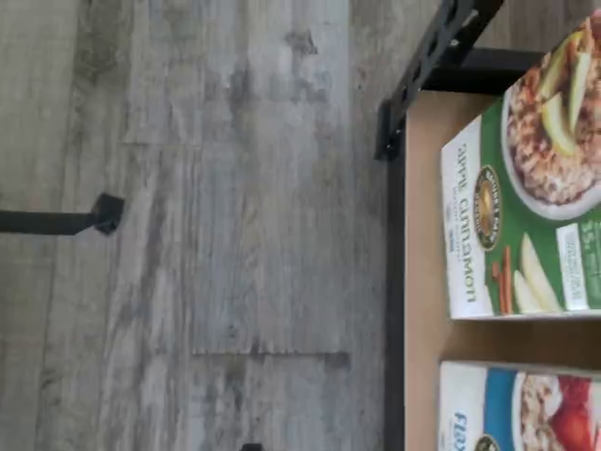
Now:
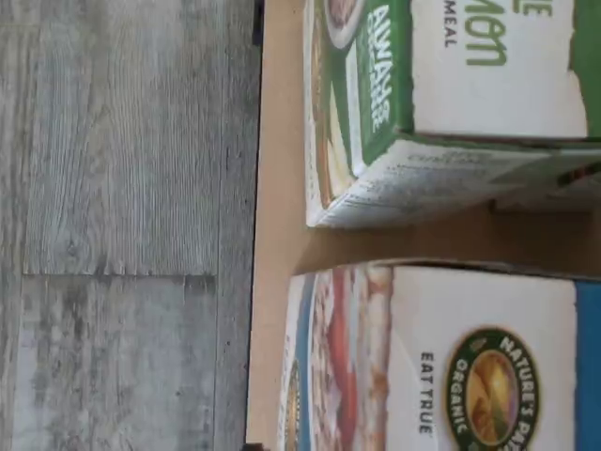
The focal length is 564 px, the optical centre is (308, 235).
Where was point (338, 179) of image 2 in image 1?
[537, 306]
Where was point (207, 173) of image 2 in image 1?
[339, 266]
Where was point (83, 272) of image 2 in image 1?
[241, 351]
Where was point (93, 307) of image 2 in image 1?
[250, 382]
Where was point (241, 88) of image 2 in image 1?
[366, 195]
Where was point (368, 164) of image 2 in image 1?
[592, 308]
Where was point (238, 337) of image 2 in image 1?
[370, 408]
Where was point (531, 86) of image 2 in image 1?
out of view
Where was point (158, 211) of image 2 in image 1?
[301, 299]
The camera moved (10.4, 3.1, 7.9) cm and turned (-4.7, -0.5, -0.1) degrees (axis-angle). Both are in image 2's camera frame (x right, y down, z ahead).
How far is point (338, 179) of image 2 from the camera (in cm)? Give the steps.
Same point in image 1: (537, 306)
Lens distortion: small
Corrected for the turn = (537, 306) rotated by (4.7, 0.5, 0.1) degrees = (541, 260)
Parallax in x = 541 - 338 = 203 px
Pixels from centre = 541 - 308 = 233 px
Depth = (focal length * move right - pixels from centre * move ahead) / parallax = (564 * 10.4 - 233 * 7.9) / 203 = (5865.6 - 1840.7) / 203 = 4024.9 / 203 = 19.8 cm
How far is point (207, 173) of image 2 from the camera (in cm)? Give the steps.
Same point in image 1: (339, 266)
Lens distortion: small
Corrected for the turn = (339, 266) rotated by (4.7, 0.5, 0.1) degrees = (344, 220)
Parallax in x = 344 - 207 = 137 px
Pixels from centre = 344 - 308 = 36 px
Depth = (focal length * move right - pixels from centre * move ahead) / parallax = (564 * 10.4 - 36 * 7.9) / 137 = (5865.6 - 284.4) / 137 = 5581.2 / 137 = 40.7 cm
